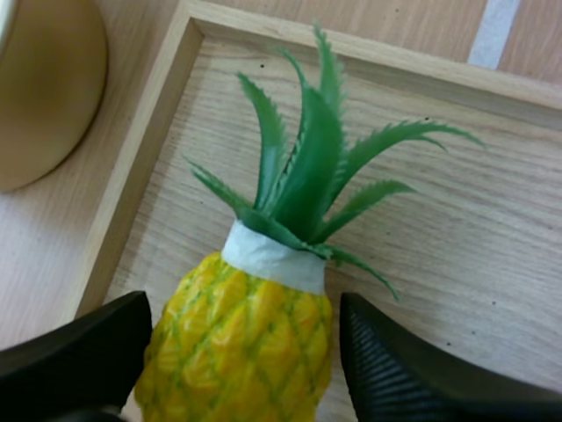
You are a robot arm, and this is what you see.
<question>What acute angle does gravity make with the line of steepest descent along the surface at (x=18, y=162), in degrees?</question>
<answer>About 9 deg.</answer>
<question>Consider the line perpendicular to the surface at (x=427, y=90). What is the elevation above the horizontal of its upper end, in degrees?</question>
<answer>About 10 deg.</answer>
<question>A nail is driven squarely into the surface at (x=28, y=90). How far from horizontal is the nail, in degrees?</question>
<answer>About 15 deg.</answer>
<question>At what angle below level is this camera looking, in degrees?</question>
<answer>About 76 deg.</answer>
